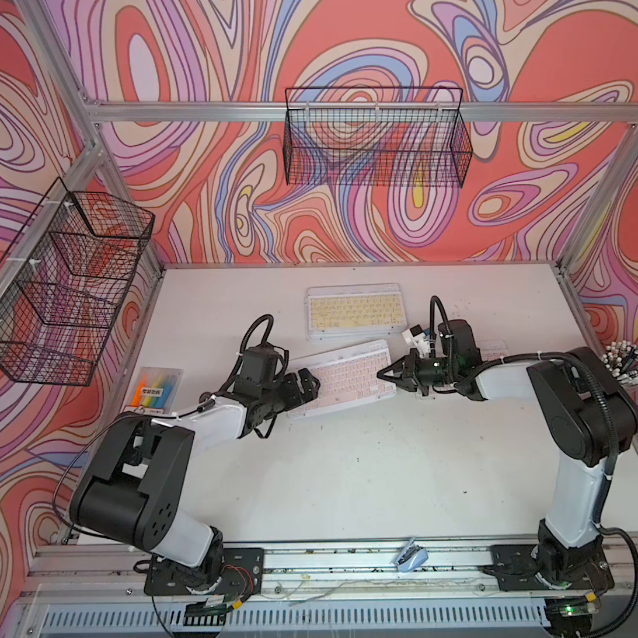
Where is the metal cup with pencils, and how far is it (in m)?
(629, 362), 0.844 m
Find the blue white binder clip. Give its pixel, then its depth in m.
(412, 557), 0.749 m
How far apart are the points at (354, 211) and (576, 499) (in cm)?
80.7
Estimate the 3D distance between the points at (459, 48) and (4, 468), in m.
1.122
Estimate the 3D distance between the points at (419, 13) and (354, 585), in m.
1.041
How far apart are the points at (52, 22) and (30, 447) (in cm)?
77.3
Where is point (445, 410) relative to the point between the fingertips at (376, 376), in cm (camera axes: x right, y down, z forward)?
15.3, 7.6, 1.3
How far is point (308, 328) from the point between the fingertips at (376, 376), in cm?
22.9
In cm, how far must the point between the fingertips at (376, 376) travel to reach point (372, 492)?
23.3
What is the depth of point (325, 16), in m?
0.799
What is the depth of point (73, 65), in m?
0.839
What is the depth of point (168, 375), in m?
0.989
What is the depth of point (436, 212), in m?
1.140
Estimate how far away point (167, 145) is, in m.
0.979
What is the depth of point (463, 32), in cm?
82.2
